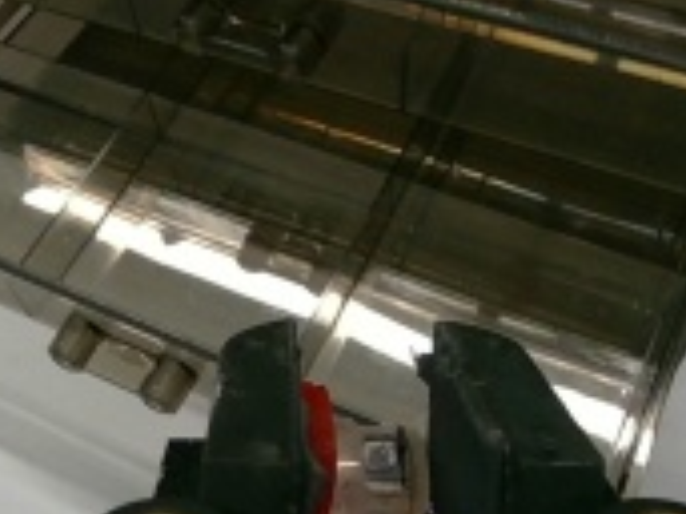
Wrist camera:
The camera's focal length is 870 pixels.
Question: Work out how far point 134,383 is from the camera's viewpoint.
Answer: approx. 7.5 inches

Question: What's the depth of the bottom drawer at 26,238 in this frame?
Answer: approx. 10.8 inches

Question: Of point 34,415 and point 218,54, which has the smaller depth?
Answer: point 218,54

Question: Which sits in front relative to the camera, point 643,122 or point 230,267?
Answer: point 643,122

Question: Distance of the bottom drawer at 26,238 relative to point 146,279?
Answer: approx. 1.7 inches

